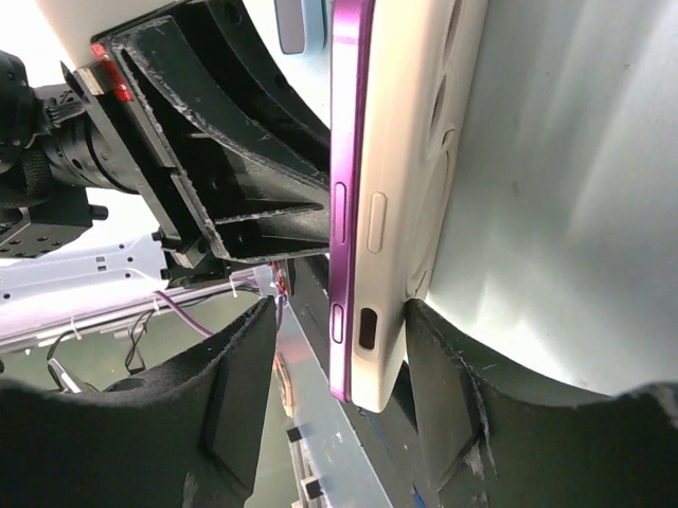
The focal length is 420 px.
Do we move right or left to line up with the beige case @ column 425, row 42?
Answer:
right
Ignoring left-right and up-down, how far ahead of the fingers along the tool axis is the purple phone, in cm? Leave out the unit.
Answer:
1.5
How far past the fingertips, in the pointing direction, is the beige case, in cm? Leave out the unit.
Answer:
0.7
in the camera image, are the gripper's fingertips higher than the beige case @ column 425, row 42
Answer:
no
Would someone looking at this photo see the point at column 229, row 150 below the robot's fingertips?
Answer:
no
